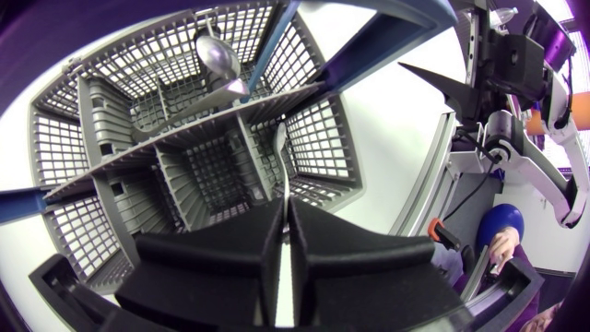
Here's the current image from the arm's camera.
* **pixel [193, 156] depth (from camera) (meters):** 0.201
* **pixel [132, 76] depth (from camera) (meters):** 0.137
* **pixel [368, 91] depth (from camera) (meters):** 0.274
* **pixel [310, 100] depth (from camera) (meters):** 0.147
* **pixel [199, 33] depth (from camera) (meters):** 0.122
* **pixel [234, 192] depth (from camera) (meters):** 0.214
